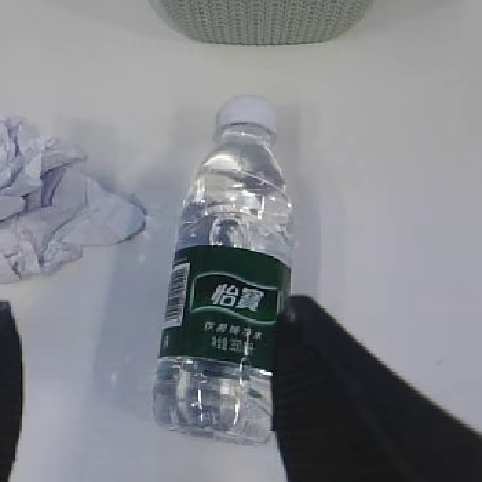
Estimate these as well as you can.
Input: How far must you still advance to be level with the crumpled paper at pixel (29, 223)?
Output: approx. 0.233 m
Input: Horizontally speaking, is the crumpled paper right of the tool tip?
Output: no
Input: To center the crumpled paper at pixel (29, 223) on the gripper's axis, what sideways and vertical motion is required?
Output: left: 0.059 m and down: 0.106 m
